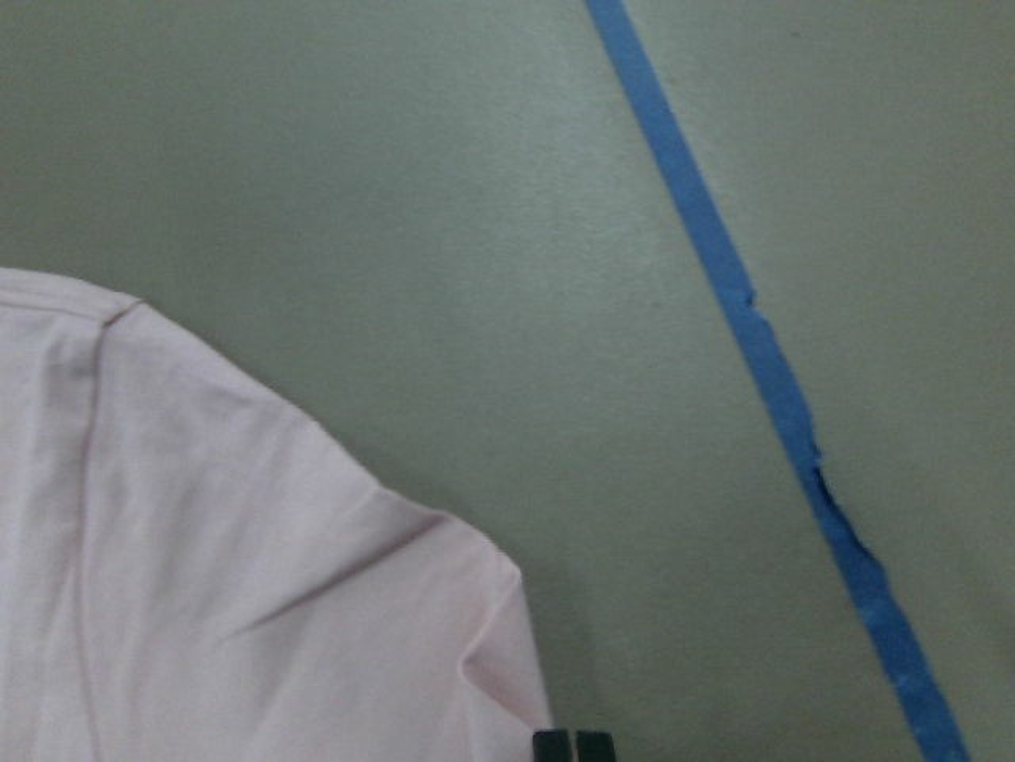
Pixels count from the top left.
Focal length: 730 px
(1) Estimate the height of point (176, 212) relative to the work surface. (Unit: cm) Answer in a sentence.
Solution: It's 0.0 cm up.
